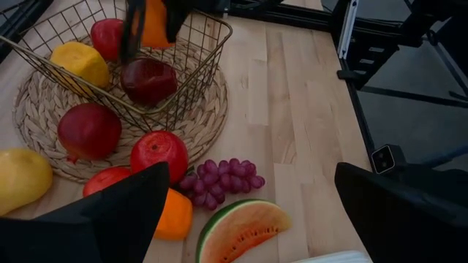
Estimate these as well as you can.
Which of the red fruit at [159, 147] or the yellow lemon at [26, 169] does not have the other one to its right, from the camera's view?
the red fruit

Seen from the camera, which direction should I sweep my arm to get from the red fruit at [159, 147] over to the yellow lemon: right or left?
left

